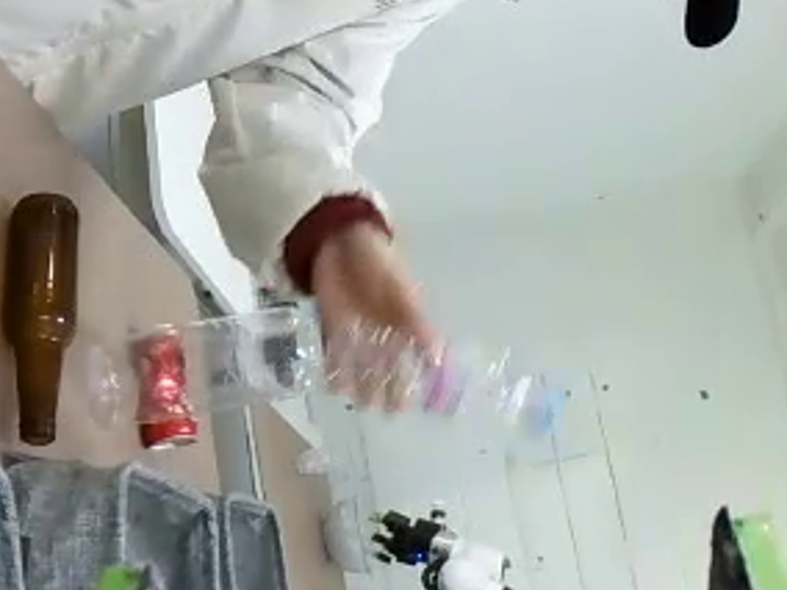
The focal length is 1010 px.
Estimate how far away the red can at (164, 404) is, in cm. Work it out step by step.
Actual size ≈ 12.3 cm
Edge pixels: (151, 333), (172, 447)
Size in pixels = sqrt((172 - 151)^2 + (447 - 333)^2) = 116 px
Depth = focal length * actual size / size in pixels = 1010 * 12.3 / 116 = 107.1 cm
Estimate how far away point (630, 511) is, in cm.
353.3
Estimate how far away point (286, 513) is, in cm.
232.2
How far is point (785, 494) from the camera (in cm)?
348.8
